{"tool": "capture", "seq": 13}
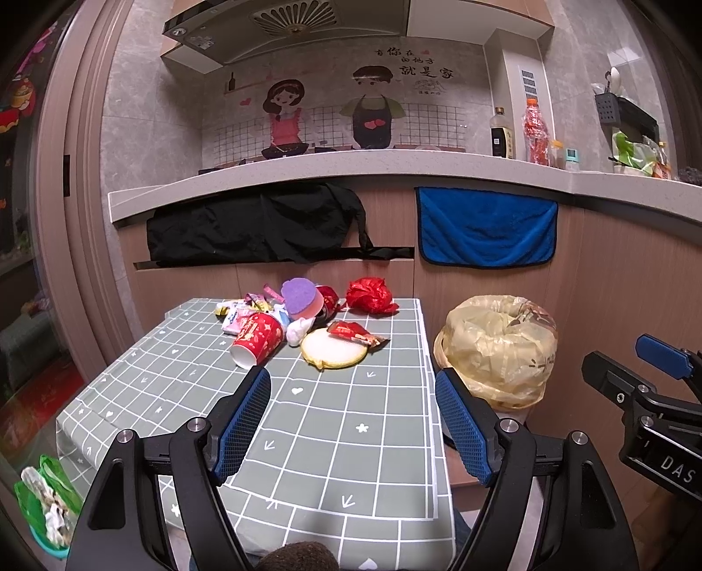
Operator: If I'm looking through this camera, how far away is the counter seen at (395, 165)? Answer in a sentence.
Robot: I'd say 48.8 cm.
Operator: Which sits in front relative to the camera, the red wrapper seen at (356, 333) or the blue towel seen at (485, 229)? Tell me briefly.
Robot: The red wrapper.
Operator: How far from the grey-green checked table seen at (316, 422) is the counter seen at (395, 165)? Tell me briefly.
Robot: Close to 47.1 cm.
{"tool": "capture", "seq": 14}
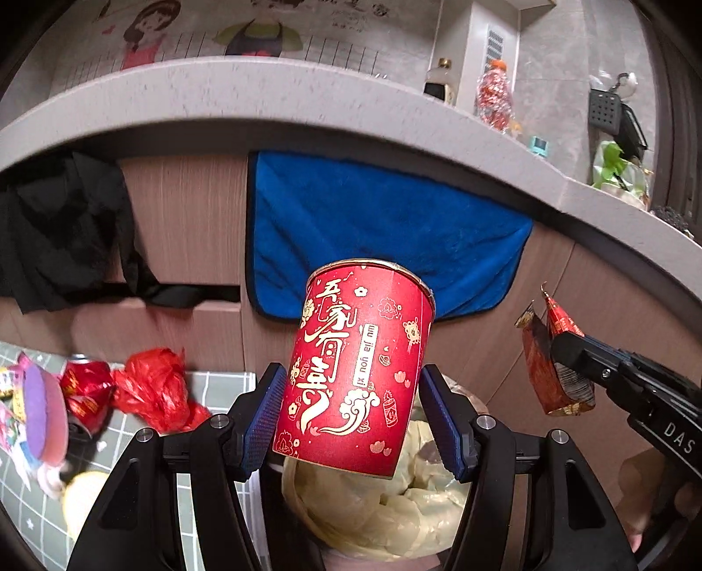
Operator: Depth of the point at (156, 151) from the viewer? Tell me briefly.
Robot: Maybe 16.2 cm.
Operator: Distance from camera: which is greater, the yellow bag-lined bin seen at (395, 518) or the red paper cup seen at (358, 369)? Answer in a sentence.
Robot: I'd go with the yellow bag-lined bin.
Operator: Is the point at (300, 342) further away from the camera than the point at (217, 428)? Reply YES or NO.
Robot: YES.
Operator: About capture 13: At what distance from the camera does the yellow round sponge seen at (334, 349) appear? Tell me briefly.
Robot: Looks like 41.0 cm.
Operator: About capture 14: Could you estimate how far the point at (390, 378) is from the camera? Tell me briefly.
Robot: About 9.3 cm.
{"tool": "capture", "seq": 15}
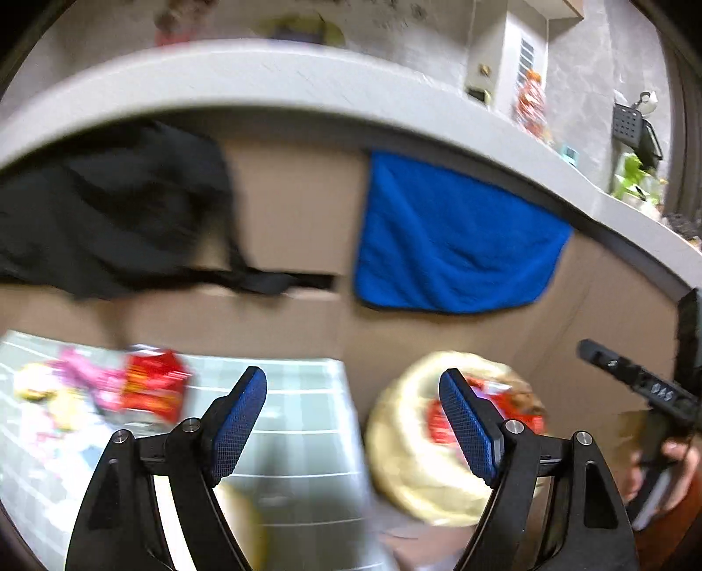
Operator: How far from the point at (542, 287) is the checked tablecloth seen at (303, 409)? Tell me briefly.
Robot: approx 40.8 cm
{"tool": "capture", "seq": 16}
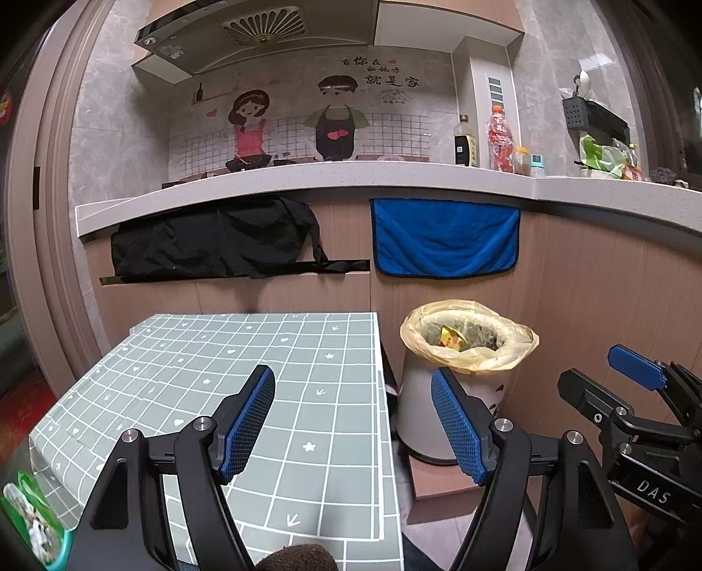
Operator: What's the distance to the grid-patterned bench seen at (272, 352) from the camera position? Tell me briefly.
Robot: About 46.4 cm from the camera.
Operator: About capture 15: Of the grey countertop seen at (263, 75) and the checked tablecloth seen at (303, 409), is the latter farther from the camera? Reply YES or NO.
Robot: YES.
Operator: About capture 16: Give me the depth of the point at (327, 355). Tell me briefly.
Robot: 45.4 cm or so.
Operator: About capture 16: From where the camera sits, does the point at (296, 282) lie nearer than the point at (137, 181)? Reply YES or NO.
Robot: YES.
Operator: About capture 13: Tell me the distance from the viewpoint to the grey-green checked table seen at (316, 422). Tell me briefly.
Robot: Estimated at 29.3 cm.
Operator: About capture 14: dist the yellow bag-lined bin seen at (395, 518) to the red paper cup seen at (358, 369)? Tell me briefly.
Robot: Around 19.3 cm.
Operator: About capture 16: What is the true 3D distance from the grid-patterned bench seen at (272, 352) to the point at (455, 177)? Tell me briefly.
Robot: approx 49.8 cm
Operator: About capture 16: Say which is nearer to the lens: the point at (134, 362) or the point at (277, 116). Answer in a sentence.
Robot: The point at (134, 362) is nearer.
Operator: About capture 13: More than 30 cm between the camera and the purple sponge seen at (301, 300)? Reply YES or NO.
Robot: YES.
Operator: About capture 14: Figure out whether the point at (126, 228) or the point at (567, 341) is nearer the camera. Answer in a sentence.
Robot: That's the point at (567, 341).
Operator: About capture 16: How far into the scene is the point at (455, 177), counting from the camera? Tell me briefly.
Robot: 49.2 cm, roughly.
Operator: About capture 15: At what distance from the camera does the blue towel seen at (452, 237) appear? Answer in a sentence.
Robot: The blue towel seen at (452, 237) sits about 27.5 cm away.
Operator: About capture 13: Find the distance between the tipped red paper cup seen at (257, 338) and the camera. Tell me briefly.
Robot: 39.1 cm, roughly.
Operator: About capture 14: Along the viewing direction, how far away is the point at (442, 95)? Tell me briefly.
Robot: About 47.0 cm from the camera.
